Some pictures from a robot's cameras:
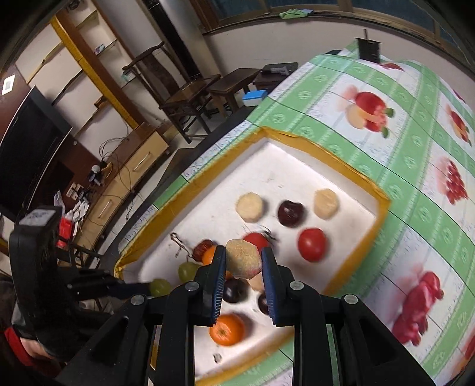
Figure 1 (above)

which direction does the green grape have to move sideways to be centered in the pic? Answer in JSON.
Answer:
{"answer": "right"}
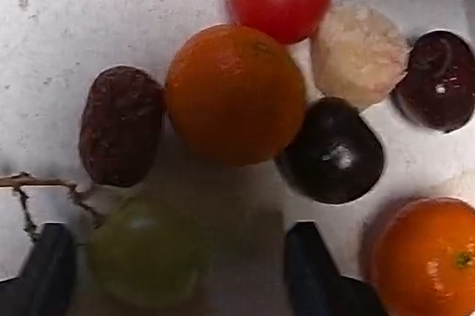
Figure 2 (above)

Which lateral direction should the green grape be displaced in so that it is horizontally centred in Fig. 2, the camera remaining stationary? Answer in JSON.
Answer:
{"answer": "right"}
